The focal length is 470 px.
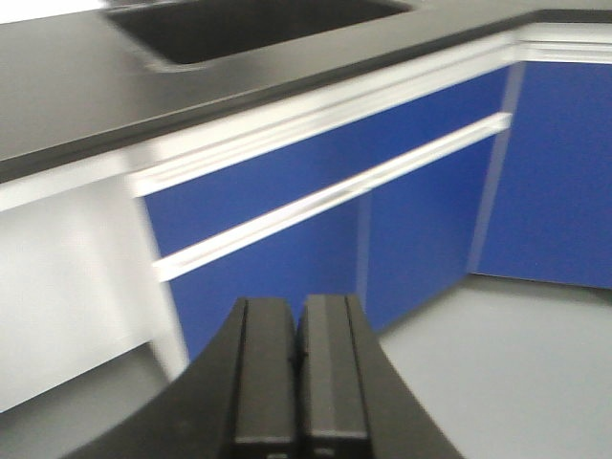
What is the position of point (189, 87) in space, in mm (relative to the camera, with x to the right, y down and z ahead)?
(-134, -154, 602)

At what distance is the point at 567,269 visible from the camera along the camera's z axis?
115.4 centimetres

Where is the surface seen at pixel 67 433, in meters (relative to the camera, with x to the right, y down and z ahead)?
(-0.535, 0.531, 1.118)

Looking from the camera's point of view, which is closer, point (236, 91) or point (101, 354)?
point (236, 91)

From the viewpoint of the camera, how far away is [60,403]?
118.9 cm

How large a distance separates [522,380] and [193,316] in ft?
2.79

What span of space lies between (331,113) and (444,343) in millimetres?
796

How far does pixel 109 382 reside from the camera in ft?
4.04

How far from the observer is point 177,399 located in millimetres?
78

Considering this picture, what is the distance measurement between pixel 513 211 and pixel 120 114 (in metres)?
0.91

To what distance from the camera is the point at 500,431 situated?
3.541 feet

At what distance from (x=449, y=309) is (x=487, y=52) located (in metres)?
0.71

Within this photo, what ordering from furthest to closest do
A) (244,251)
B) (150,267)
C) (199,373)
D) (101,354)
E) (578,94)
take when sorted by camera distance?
(101,354), (578,94), (244,251), (150,267), (199,373)

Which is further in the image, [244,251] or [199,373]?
[244,251]

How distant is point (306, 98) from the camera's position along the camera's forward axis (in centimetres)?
66.4

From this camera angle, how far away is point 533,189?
1060mm

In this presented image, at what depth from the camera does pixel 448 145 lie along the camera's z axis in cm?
91.8

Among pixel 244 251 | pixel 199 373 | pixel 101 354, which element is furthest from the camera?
pixel 101 354

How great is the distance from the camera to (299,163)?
0.73 meters

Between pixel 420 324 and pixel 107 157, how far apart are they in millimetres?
977

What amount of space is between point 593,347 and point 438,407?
0.45 metres

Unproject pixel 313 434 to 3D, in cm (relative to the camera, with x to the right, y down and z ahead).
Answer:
(0.3, 3.5, 7.4)

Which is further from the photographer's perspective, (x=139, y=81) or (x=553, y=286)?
(x=553, y=286)
